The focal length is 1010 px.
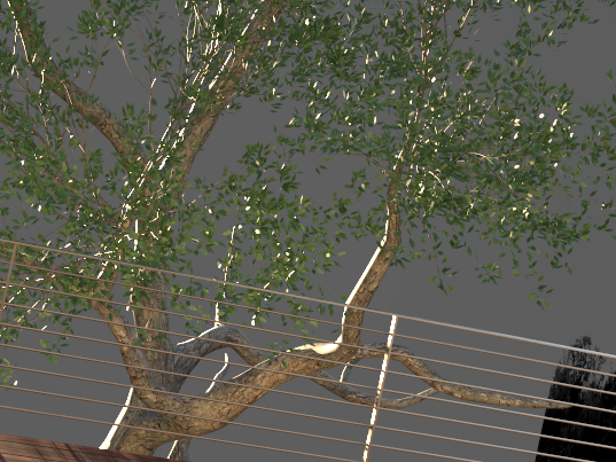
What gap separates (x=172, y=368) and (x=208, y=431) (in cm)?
126

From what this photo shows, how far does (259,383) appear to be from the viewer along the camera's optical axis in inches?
436

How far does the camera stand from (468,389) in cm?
1179

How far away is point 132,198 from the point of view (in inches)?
275

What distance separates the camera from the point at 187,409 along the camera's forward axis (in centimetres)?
1116

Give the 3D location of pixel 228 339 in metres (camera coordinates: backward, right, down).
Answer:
(-13.53, -1.06, 1.44)

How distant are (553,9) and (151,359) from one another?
6.59 meters

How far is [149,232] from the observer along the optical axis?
761 cm

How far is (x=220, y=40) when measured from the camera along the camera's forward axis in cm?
692

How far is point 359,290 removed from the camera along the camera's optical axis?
9.80 m

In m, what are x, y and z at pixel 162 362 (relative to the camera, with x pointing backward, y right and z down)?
(-12.30, -1.76, 1.59)

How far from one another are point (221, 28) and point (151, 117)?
157cm

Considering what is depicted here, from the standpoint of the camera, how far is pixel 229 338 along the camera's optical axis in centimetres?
1356

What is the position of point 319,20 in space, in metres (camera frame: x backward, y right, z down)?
(-7.63, 0.09, -1.60)

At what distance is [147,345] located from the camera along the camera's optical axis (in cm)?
1226
